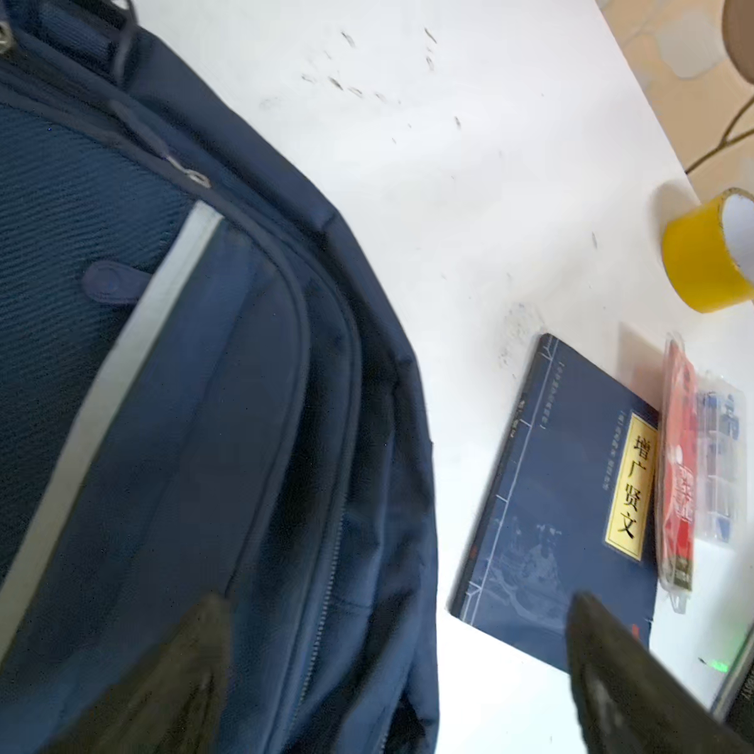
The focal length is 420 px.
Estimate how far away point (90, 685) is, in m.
0.12
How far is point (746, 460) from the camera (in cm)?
35.9
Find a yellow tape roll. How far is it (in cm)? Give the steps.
Position in the image: (721, 249)
Edges: (702, 205), (741, 302)
Span in pixels = √((741 - 702)² + (302 - 205)²) = 105 px
Actual span ≈ 8.3 cm
Depth = focal length · actual span / span in pixels = 420 · 8.3 / 105 = 33.2 cm
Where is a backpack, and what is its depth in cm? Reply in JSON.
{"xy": [118, 488], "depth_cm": 13.3}
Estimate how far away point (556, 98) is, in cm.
36.0
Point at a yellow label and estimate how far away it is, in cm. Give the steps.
Position in the image: (637, 469)
Edges: (624, 553), (643, 420)
Span in pixels = √((643 - 624)² + (553 - 420)²) = 134 px
Actual span ≈ 9.3 cm
Depth = focal length · actual span / span in pixels = 420 · 9.3 / 134 = 29.1 cm
